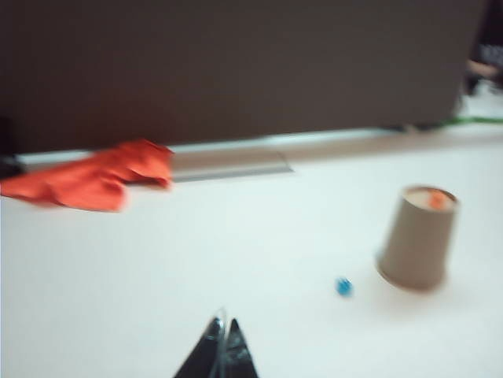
Quick one: depth of the paper cup at (x=411, y=263)? Measure in m. Leave out the unit. -> 0.354
Figure out the length of the paper cup at (x=411, y=263). Measure in m. Leave out the unit. -> 0.105
